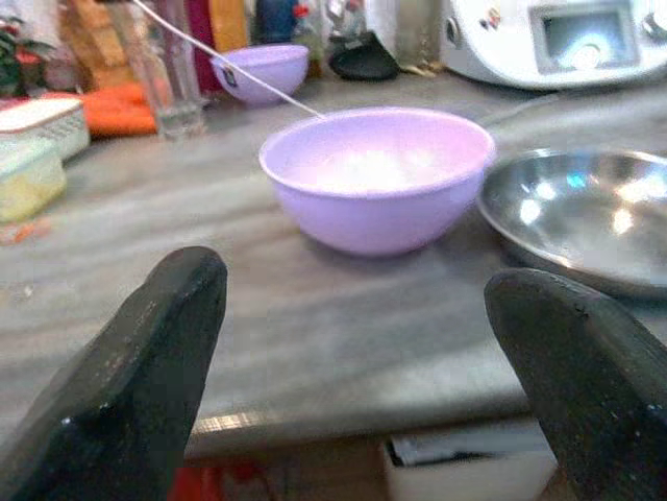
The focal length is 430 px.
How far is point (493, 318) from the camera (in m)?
0.10
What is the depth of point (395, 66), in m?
0.66
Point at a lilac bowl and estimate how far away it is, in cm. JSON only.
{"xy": [375, 177], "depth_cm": 30.5}
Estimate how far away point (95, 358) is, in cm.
6.1
